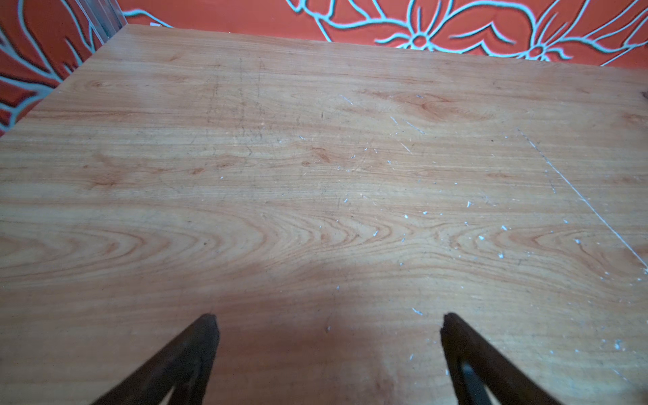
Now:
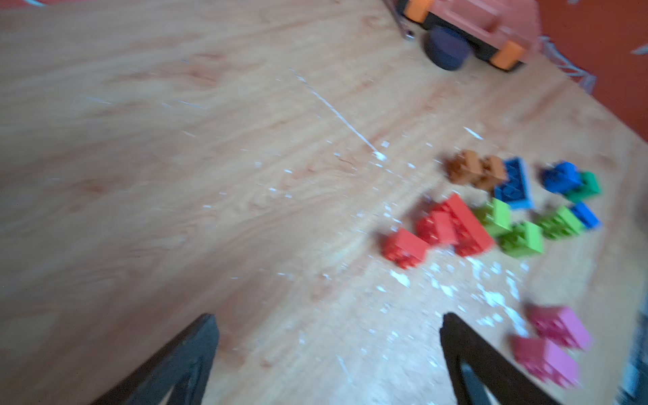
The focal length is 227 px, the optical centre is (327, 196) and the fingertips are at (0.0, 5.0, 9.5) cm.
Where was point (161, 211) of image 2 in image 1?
[365, 199]
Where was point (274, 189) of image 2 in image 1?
[482, 239]
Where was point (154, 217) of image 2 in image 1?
[357, 201]
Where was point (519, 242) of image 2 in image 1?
out of view
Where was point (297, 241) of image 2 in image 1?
[504, 316]
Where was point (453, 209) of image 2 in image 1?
out of view
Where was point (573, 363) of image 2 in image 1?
out of view
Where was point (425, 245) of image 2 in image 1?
out of view
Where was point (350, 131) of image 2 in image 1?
[600, 223]
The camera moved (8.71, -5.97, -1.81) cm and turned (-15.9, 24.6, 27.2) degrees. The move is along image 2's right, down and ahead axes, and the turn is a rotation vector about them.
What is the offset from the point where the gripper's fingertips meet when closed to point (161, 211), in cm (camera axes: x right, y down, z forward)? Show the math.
Match in image 1: (365, 199)
Lens distortion: small
With the camera's turn undone = (365, 199) rotated by (15.9, -24.6, -27.2) degrees = (250, 140)
Shift in x = 250 - 161 = 89 px
Pixels from centre = 250 - 327 = -77 px
Depth = (focal length * move right - pixels from centre * move ahead) / shift = (227 * 8.71 - (-77) * (-1.81)) / 89 = (1977.17 - 139.37) / 89 = 1837.8 / 89 = 20.6 cm
Right of the camera = (x - centre x) * depth / focal length = (161 - 327) * 20.6 / 227 = -15.1 cm
Down from the camera = (y - centre y) * depth / focal length = (211 - 196) * 20.6 / 227 = 1.4 cm
From the fingertips = (right, down, depth) - fingertips = (-15.1, 1.4, 20.6) - (0.0, 5.0, 9.5) = (-15.1, -3.6, 11.1) cm
Between the fingers? no
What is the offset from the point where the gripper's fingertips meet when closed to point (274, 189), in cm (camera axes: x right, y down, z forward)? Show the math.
Match in image 1: (482, 239)
Lens distortion: small
With the camera's turn undone = (482, 239) rotated by (15.9, -24.6, -27.2) degrees = (358, 131)
Shift in x = 358 - 274 = 84 px
Pixels from centre = 358 - 327 = 31 px
Depth = (focal length * move right - pixels from centre * move ahead) / shift = (227 * 8.71 - 31 * (-1.81)) / 84 = (1977.17 - (-56.11)) / 84 = 2033.28 / 84 = 24.2 cm
Right of the camera: about -5.7 cm
Down from the camera: about -0.6 cm
From the fingertips = (right, down, depth) - fingertips = (-5.7, -0.6, 24.2) - (0.0, 5.0, 9.5) = (-5.7, -5.6, 14.7) cm
Between the fingers? no
